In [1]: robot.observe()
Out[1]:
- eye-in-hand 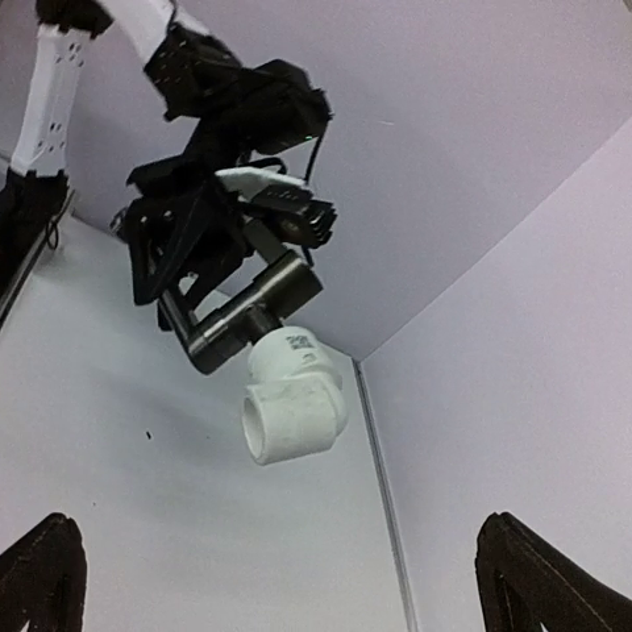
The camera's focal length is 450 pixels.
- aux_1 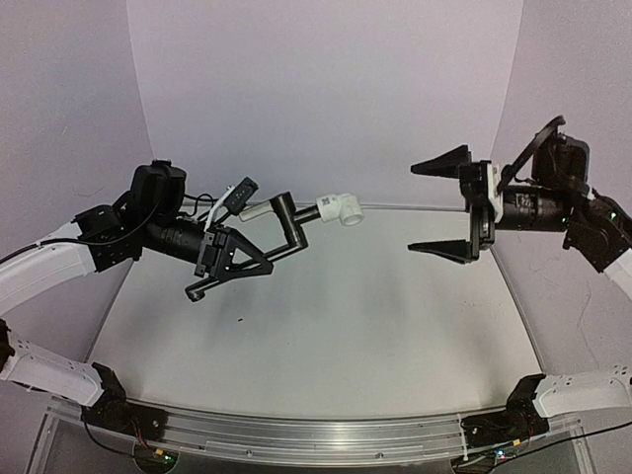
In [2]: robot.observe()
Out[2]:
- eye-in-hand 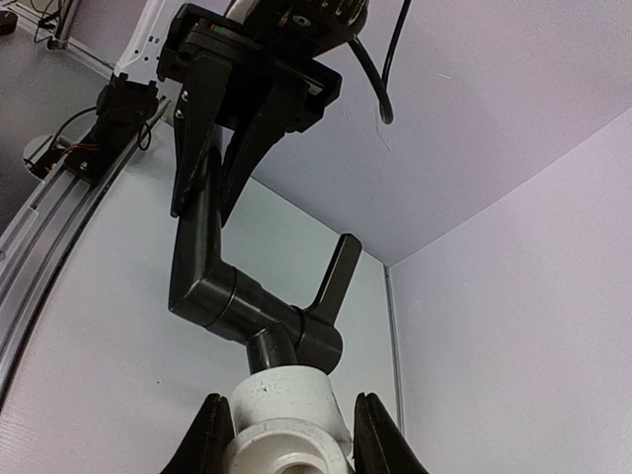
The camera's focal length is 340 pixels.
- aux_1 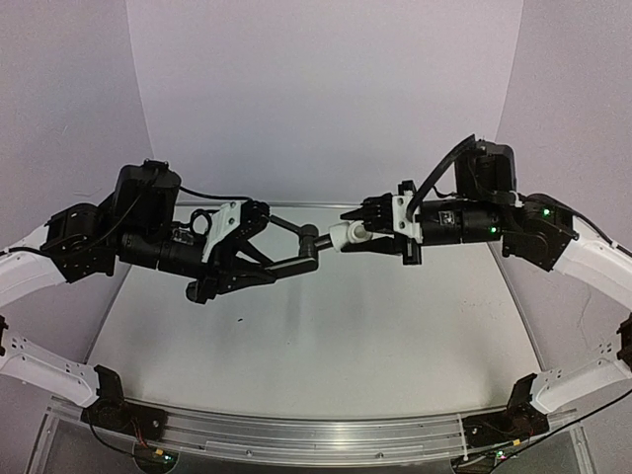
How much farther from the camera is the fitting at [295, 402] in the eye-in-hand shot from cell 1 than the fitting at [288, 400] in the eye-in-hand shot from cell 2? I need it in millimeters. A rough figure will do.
98
